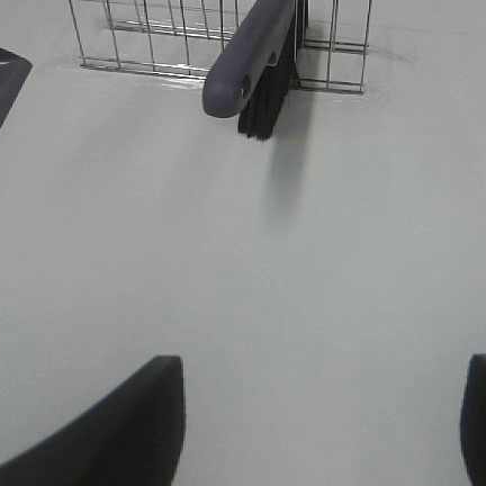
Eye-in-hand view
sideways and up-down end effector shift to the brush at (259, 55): left: 4 cm; up: 6 cm
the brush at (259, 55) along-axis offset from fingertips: 31 cm
